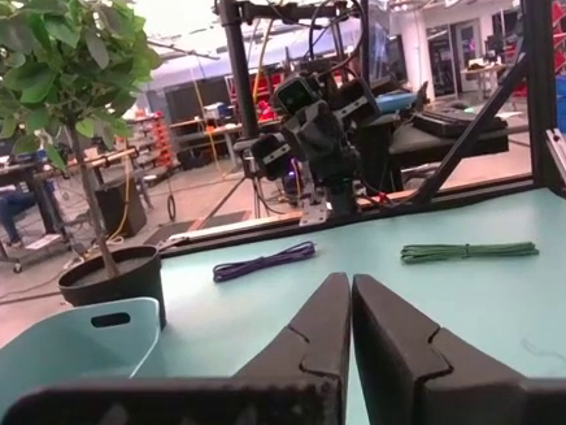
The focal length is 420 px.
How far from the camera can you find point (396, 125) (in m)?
1.421

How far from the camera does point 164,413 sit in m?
0.036

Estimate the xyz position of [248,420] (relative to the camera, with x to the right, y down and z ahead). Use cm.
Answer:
(-0.3, 1.8, 3.6)

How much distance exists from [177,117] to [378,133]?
3.862 m

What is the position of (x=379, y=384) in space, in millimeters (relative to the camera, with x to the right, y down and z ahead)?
(18, 32, 77)

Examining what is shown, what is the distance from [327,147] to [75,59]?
36.9 cm

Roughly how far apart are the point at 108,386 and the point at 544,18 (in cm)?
83.2

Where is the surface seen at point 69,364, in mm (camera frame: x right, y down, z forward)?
(-235, 168, 477)

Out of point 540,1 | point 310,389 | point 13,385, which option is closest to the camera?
point 310,389

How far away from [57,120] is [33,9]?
114 mm

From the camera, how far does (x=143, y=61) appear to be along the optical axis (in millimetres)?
543

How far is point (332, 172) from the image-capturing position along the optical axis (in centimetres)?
72.7

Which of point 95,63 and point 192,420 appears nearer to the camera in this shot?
point 192,420

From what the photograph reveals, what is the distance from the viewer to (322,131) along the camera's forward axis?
0.655 m

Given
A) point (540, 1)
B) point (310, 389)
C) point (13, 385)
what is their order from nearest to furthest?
point (310, 389), point (13, 385), point (540, 1)

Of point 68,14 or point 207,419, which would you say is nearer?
point 207,419

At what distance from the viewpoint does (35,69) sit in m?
0.452

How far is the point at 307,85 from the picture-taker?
616mm

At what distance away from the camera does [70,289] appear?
0.536 meters

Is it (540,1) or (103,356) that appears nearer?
(103,356)

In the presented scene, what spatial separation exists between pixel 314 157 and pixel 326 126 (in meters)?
0.066

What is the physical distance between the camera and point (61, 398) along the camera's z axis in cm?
3.6

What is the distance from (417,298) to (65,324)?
400mm
